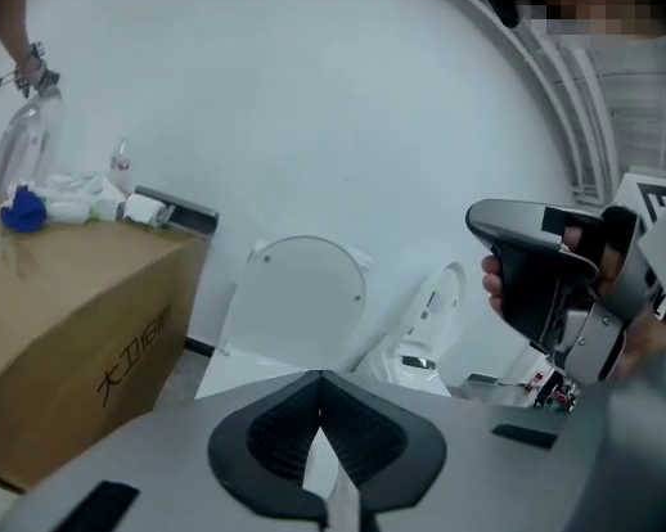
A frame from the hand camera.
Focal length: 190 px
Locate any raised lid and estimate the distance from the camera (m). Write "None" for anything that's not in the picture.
[298, 298], 0.508 meters
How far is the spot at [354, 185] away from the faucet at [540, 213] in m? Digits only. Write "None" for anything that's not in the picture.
None
